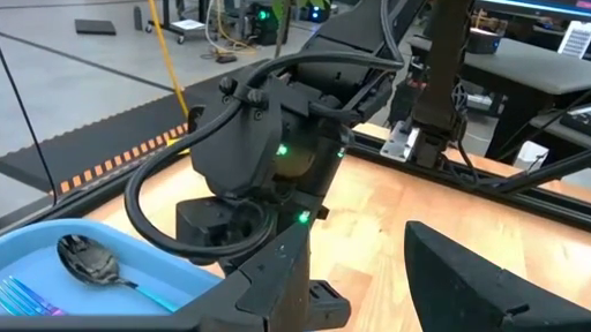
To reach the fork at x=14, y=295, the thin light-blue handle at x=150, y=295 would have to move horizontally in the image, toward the left.
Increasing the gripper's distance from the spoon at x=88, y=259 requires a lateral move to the right.
